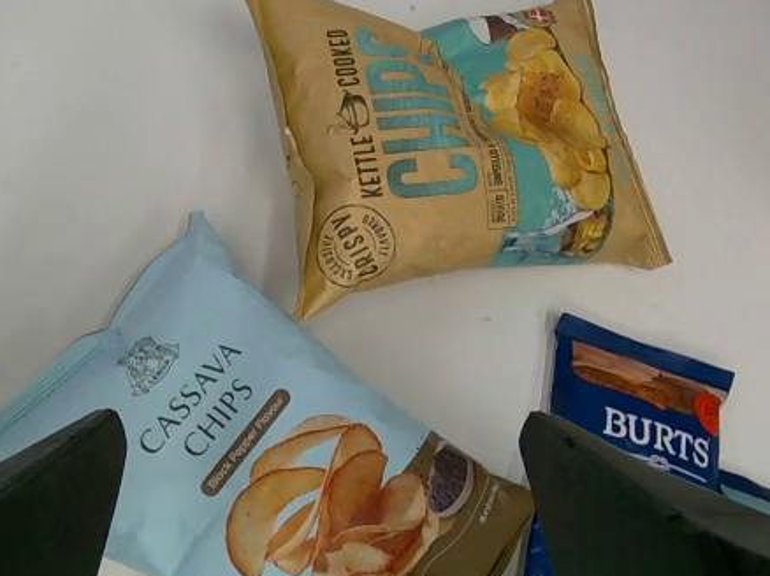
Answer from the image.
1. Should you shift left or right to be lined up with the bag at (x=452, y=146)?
right
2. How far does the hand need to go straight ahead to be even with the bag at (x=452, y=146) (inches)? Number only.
9.9
